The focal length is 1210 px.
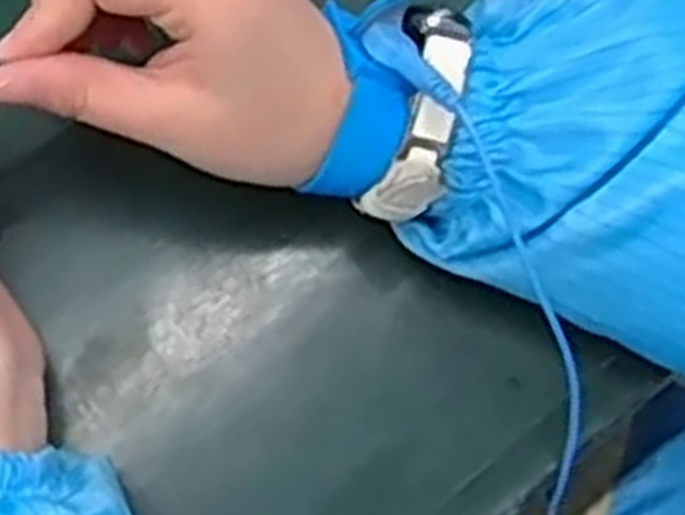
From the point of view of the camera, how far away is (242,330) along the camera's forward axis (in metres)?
0.382

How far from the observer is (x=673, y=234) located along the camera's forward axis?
0.349m

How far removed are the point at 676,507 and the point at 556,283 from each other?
0.866ft

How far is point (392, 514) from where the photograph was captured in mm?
378

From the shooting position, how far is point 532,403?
0.387m

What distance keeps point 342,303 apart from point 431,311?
0.092 ft

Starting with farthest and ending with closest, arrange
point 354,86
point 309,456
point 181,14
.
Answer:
point 309,456 → point 354,86 → point 181,14

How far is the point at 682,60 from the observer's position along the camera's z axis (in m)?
0.341

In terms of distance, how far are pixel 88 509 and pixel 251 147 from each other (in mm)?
108

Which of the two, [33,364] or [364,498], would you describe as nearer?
[33,364]

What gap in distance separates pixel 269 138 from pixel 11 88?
72 mm

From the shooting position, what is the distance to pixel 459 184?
355 millimetres

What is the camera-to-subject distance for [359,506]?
0.378 meters

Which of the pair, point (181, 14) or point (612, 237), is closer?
point (181, 14)

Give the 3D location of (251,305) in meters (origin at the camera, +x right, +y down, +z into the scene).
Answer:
(-0.029, 0.015, 0.384)

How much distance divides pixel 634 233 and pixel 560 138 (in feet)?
0.111

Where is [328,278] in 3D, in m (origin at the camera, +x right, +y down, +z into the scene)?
(-0.005, 0.007, 0.390)

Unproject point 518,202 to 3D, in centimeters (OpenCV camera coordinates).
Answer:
(4.9, -1.6, 34.9)

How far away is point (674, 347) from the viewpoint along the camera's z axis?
0.368 metres

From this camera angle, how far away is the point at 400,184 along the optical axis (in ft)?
1.165

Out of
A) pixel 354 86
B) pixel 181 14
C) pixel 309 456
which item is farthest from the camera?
pixel 309 456

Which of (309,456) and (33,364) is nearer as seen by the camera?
(33,364)

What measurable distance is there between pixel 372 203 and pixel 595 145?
6.5 cm
